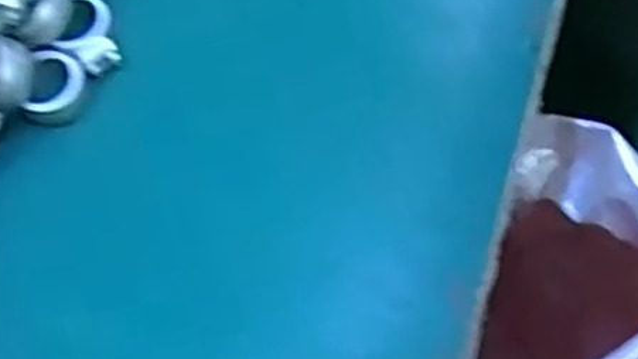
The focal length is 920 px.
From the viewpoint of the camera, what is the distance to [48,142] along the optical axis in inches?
13.53

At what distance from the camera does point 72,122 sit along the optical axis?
0.346 metres

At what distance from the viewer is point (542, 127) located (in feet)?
1.639

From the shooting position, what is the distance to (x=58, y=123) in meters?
0.344

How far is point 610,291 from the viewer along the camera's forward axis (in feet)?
3.224

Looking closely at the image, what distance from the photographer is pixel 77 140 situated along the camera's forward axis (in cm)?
34.5

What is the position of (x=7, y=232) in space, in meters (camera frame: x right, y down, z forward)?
(-0.107, 0.019, 0.329)

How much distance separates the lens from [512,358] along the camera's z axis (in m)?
0.988

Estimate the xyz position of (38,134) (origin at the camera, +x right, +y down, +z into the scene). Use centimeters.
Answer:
(-9.9, -1.5, 34.4)

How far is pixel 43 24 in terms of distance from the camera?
34.5cm

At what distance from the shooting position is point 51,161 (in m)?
0.341
